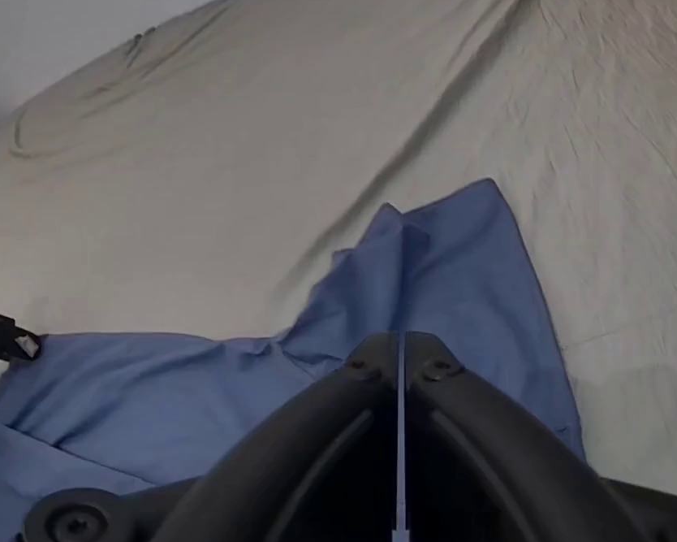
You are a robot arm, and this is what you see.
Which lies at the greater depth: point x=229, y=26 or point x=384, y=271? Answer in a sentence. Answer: Between point x=229, y=26 and point x=384, y=271, the greater distance from the camera belongs to point x=229, y=26.
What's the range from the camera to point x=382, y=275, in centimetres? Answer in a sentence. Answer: As far as I can tell, point x=382, y=275 is 36.9cm from the camera.
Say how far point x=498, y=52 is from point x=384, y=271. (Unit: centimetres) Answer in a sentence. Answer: The distance separating point x=498, y=52 and point x=384, y=271 is roughly 33.5cm.
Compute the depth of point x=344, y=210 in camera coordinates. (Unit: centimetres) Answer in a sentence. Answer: Seen from the camera, point x=344, y=210 lies at a depth of 44.6cm.
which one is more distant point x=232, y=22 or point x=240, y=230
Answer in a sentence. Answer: In this photo, of point x=232, y=22 and point x=240, y=230, the more distant one is point x=232, y=22.
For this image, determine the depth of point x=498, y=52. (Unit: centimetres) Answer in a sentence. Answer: The camera's distance to point x=498, y=52 comes out to 49.9cm.
